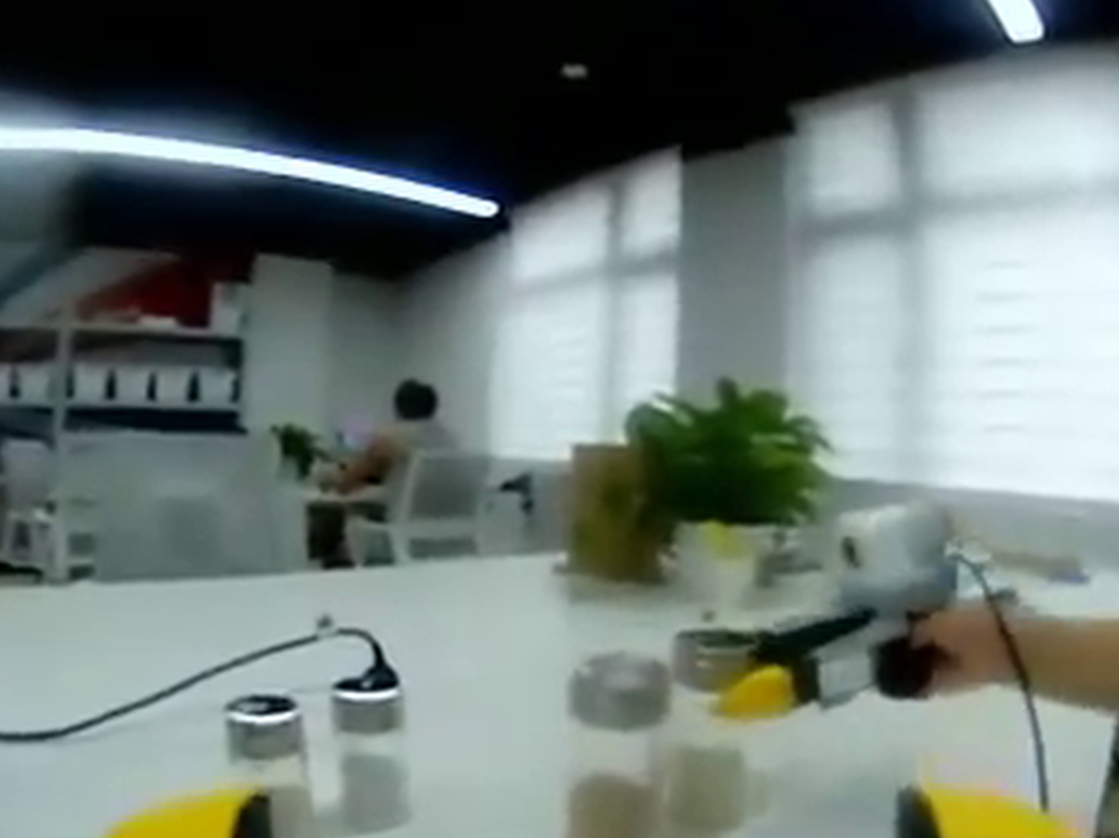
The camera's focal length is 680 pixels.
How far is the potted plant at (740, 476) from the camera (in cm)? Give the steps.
True size ~ 31.0 cm
Opposite edges: (658, 518), (823, 435)
Size in the image = sqrt((823 - 658)**2 + (518 - 435)**2) = 185 px
Distance = focal length * true size / size in the image = 680 * 31.0 / 185 = 113.9 cm
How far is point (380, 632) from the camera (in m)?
0.822
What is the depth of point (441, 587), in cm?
112.5
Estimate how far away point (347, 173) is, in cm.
344.0
